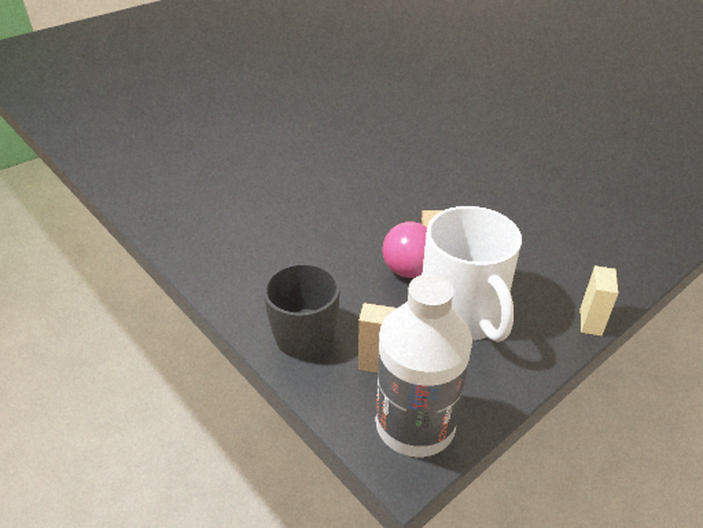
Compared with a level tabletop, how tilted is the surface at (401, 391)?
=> 90°
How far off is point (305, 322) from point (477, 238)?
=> 19.1 cm
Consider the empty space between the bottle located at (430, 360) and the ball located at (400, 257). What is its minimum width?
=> 12.6 cm
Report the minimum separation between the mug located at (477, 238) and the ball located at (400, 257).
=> 0.5 cm
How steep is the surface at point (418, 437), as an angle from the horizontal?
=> 90°
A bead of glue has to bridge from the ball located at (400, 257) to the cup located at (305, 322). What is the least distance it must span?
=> 7.9 cm
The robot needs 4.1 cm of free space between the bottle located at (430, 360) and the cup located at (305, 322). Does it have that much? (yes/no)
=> Yes
